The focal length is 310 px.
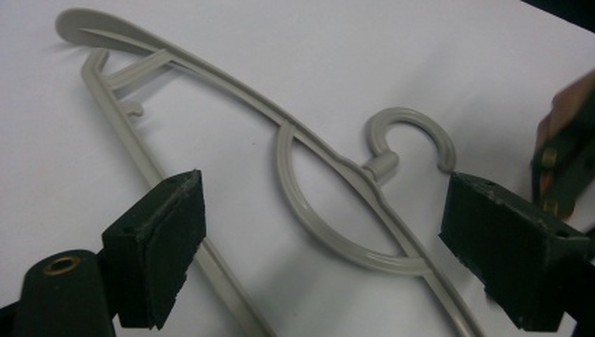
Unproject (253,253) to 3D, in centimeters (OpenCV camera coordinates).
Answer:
(-2.4, 4.6, 16.6)

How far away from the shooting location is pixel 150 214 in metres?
0.07

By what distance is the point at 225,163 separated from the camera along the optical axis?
19.3 cm

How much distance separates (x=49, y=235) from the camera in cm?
15.6

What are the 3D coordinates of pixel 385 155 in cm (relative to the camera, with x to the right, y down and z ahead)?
(6.1, -0.9, 21.2)

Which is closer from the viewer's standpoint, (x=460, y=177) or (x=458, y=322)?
(x=460, y=177)

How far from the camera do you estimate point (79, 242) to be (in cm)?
15.6

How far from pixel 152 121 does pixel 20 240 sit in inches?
3.74

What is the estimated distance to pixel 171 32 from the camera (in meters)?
0.25

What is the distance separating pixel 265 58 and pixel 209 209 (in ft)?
0.47

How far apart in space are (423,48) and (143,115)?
25.6 cm

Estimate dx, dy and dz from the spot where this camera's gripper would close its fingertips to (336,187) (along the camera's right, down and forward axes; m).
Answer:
(0.015, 0.005, 0.083)

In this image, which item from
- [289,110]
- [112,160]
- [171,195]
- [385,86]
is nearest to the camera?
[171,195]

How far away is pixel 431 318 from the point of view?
16.1 cm

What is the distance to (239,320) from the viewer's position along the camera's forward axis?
0.15m

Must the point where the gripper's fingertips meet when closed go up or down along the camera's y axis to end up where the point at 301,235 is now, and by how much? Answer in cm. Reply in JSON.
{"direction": "down", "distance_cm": 3.1}

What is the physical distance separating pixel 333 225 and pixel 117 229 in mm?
133

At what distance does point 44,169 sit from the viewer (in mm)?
175

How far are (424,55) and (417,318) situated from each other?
0.767 ft

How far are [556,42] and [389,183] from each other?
298mm

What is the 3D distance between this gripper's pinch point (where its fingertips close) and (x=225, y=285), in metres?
0.08

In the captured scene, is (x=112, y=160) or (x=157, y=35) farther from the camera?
(x=157, y=35)

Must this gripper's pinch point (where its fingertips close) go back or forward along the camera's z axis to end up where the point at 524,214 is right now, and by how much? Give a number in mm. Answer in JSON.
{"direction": "back", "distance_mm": 43}

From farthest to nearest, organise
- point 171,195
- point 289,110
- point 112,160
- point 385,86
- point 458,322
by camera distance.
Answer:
point 385,86 → point 289,110 → point 112,160 → point 458,322 → point 171,195

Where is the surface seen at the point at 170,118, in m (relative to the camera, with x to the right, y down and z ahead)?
(-0.086, -0.034, 0.207)

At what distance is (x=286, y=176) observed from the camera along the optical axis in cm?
19.4
